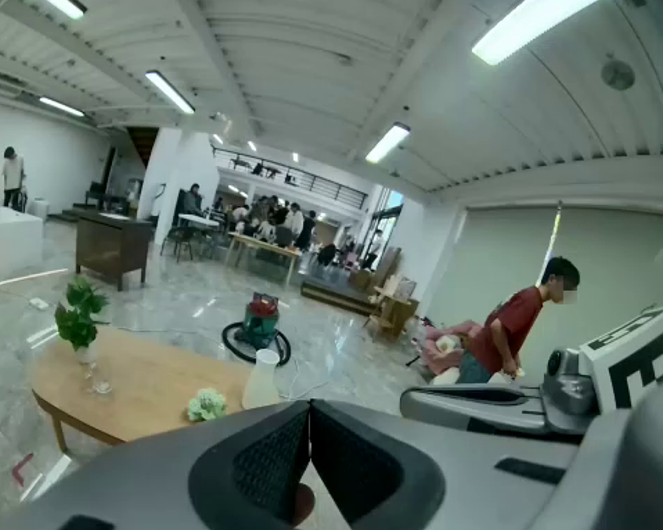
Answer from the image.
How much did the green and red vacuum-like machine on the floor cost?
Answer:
The photo doesn't show any price for it, so I can't tell.
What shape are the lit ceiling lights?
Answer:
They are long, narrow rectangles.
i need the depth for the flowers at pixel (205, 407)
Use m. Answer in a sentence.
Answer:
The estimated depth of the flowers at pixel (205, 407) from the camera is 0.49m.
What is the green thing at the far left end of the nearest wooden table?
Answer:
A leafy plant
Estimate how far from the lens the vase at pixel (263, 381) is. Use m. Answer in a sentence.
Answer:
Seen from the camera, the vase at pixel (263, 381) lies at a depth of 0.62m.
